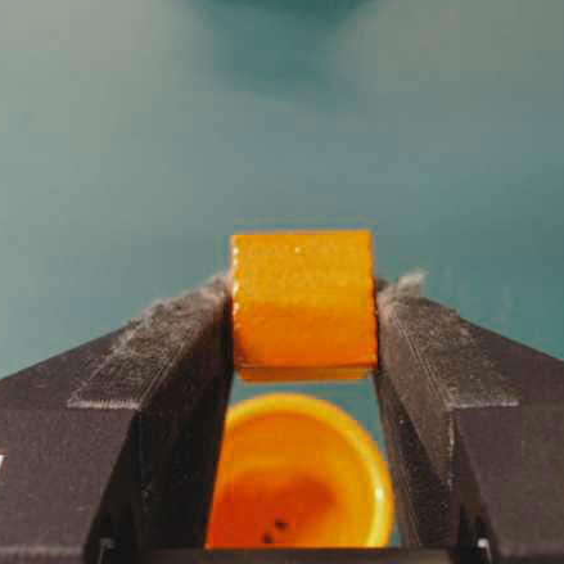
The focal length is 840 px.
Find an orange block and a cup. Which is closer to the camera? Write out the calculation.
Orange block: pixel (301, 301), depth ≈ 15.1 cm
Cup: pixel (297, 474), depth ≈ 28.4 cm
Comparison: 15.1 < 28.4
Closer to the camera: orange block
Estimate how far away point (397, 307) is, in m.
0.138
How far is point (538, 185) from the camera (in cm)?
37.5
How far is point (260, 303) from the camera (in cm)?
15.2
